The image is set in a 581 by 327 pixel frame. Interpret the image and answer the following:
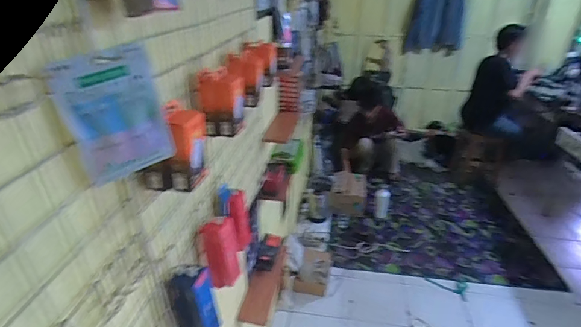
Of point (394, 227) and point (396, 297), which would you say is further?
point (394, 227)

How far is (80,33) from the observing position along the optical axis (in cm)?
39.5

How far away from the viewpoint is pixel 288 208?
6.553ft

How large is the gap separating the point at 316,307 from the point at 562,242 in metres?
1.729

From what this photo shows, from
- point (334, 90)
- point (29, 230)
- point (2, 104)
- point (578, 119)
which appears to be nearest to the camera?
point (2, 104)

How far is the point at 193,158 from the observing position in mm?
522

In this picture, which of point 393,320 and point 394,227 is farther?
point 394,227

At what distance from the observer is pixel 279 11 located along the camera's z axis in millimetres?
1334

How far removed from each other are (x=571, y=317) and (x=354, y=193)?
1362 mm

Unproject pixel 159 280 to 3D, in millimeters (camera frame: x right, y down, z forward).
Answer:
(-218, 195, 593)

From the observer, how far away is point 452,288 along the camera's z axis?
1.977 m

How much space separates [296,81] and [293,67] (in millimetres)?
79

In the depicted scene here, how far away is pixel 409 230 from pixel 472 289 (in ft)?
1.838

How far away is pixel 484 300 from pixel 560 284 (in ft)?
1.605

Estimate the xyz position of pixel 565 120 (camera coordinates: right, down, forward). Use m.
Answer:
(1.689, -0.265, 2.189)

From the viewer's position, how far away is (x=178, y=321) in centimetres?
64.7

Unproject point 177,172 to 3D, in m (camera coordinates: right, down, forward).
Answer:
(-0.163, 0.013, 0.515)

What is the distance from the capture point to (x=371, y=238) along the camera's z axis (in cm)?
238.2

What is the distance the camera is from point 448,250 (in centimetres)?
226.4

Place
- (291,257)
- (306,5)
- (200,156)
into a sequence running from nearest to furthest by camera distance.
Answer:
(200,156)
(306,5)
(291,257)

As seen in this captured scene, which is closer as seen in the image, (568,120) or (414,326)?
(414,326)

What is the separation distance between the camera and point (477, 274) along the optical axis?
2.084 metres

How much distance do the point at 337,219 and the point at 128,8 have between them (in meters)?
2.207
